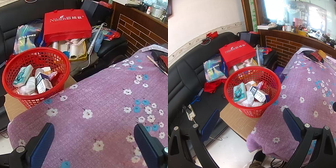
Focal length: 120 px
how far away is the purple flowered tablecloth at pixel 106,109 from the camera in this shot
Answer:
29.4 centimeters
Depth reading at point 157,32?
Answer:
74.9 centimeters
Point 81,123 and point 31,19: which of them is farther from the lens?
Answer:
point 31,19
The purple flowered tablecloth at pixel 106,109 from point 41,12, distance?
Answer:
106.6 centimeters
What's the distance to point 49,39 from the camera position?
Answer:
82.4 centimeters
Quick one: point 60,147 or point 126,27, which is farther out from the camera?
Answer:
point 126,27
depth of point 41,12
Answer:
93.2 centimeters
